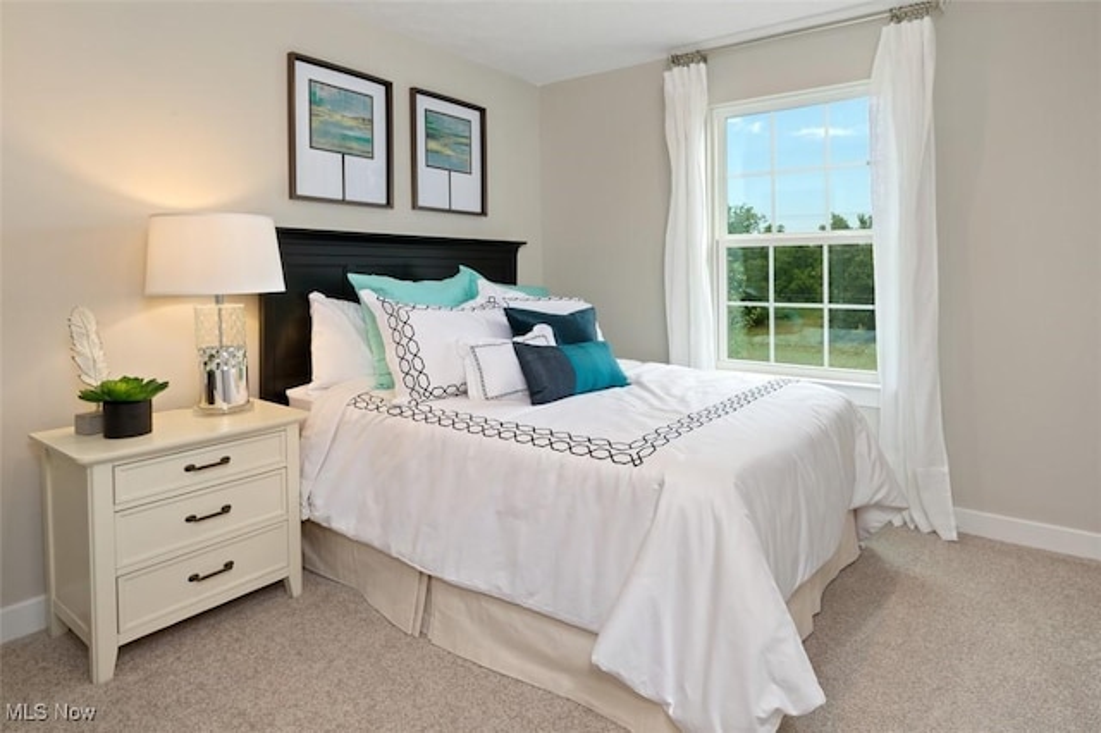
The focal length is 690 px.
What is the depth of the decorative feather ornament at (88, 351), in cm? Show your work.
Opposite edges: (77, 307), (94, 386)
Physical size ≈ 26.6 cm
Apparent size = √((94 - 77)² + (386 - 307)²) = 81 px
Depth = focal length · physical size / apparent size = 690 · 26.6 / 81 = 226.6 cm
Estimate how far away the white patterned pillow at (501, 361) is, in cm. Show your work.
Opposite edges: (465, 369), (554, 344)
Physical size ≈ 35.1 cm
Apparent size = √((554 - 465)² + (369 - 344)²) = 92 px
Depth = focal length · physical size / apparent size = 690 · 35.1 / 92 = 263.2 cm
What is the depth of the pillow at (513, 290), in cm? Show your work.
Opposite edges: (477, 288), (548, 290)
Physical size ≈ 34.3 cm
Apparent size = √((548 - 477)² + (290 - 288)²) = 71 px
Depth = focal length · physical size / apparent size = 690 · 34.3 / 71 = 333.3 cm
